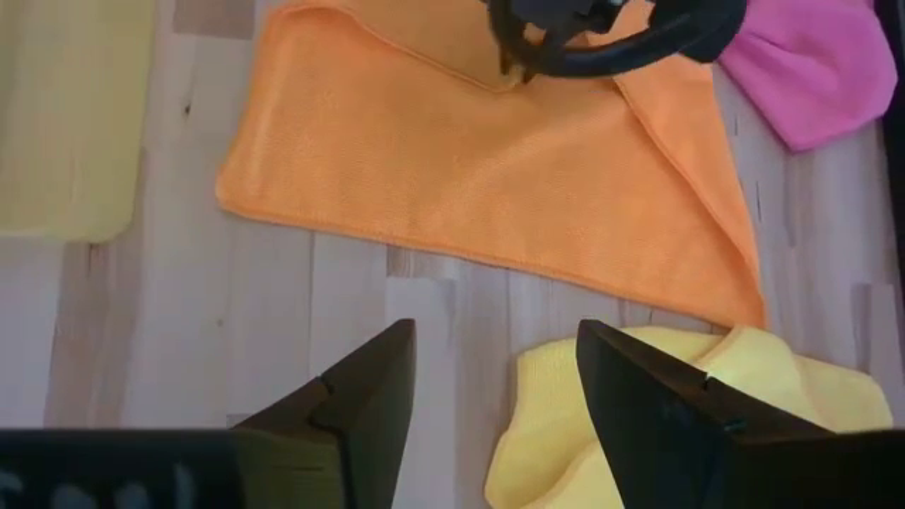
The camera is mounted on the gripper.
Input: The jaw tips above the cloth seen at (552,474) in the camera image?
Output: Yes
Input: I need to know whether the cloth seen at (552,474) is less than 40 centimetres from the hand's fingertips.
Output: Yes
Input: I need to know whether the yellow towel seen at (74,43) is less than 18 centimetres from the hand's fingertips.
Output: No
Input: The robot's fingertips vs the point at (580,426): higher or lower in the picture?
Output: Higher
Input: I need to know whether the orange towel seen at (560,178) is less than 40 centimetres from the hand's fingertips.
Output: Yes
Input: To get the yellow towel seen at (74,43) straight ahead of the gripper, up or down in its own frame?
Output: Up
